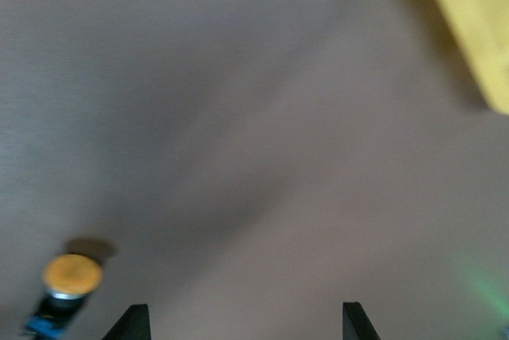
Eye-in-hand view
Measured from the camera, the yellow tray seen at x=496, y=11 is 8.8 inches away.
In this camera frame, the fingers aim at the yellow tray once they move up.
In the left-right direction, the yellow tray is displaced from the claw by 6.3 inches to the right.
